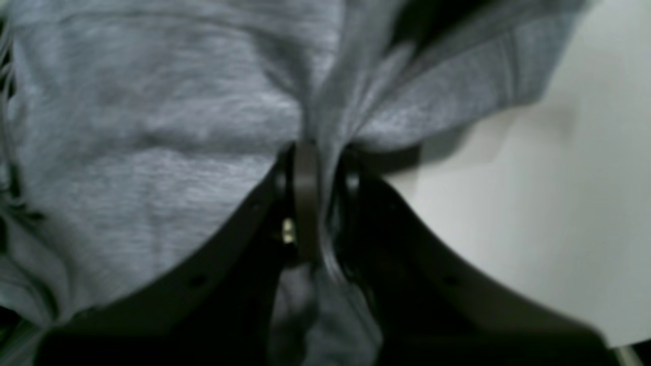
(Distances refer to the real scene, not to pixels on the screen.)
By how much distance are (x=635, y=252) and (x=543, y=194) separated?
4.6cm

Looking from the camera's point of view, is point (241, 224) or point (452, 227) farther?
point (452, 227)

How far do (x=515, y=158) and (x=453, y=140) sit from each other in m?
0.03

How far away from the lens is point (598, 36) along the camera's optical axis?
0.302 feet

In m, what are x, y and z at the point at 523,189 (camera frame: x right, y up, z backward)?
(0.078, -0.003, -0.111)

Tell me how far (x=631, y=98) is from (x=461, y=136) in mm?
57

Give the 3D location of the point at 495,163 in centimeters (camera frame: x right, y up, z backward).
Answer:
(6.6, 0.8, -10.9)

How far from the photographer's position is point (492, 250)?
0.396 ft

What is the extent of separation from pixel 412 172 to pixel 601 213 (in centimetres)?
7.6

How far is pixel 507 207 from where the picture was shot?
0.11 m

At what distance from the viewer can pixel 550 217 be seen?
112 mm

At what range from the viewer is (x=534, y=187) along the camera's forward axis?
0.11 metres

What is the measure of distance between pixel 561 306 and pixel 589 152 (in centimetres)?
7.0

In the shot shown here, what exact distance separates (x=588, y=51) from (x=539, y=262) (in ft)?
0.27

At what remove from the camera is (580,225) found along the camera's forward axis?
111 millimetres

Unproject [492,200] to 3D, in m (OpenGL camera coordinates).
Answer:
(0.068, -0.007, -0.114)

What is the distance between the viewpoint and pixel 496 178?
0.364 ft

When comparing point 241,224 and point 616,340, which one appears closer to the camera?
point 241,224

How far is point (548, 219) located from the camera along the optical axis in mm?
113

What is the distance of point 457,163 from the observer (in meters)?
0.11

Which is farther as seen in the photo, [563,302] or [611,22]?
[563,302]
